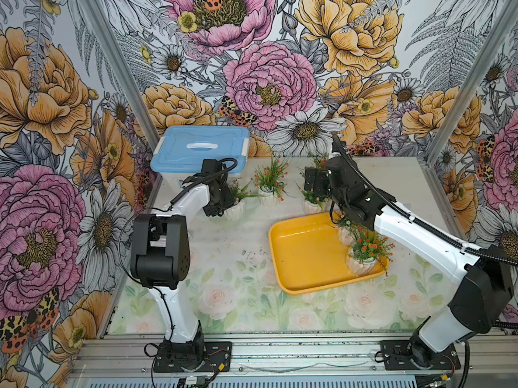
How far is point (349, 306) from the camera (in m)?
0.848
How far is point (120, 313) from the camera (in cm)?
83.8
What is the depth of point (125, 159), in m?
0.990
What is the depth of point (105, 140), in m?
0.880
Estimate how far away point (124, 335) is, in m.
0.805
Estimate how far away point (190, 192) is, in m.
0.654
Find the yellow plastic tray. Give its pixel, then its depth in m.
(308, 254), 0.947 m
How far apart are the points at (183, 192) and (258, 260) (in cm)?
40.4
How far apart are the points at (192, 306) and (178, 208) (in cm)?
42.0
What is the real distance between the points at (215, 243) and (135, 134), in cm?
51.6
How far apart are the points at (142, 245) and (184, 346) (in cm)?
28.5
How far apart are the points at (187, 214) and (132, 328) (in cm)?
47.2
